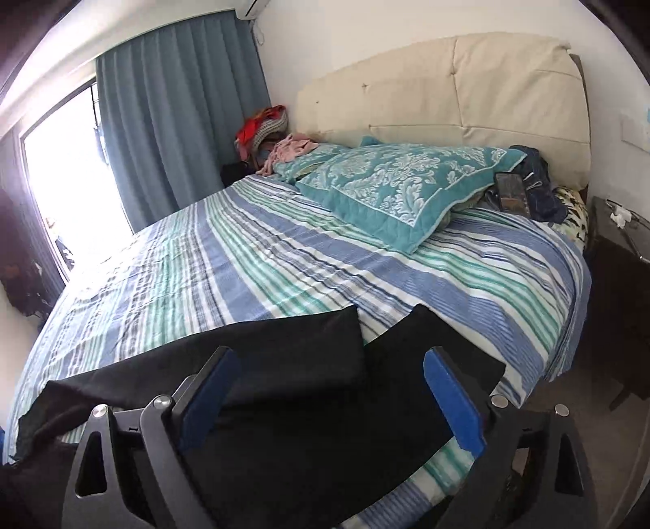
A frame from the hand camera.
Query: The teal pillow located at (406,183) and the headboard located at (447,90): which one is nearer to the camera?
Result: The teal pillow is nearer the lens.
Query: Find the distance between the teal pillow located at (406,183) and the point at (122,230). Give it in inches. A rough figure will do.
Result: 114 in or so.
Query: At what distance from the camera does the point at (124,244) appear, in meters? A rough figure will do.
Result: Close to 1.14 m.
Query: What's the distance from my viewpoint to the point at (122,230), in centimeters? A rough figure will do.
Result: About 203 cm from the camera.
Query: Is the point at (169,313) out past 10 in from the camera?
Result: yes
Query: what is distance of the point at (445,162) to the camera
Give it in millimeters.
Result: About 448 mm.
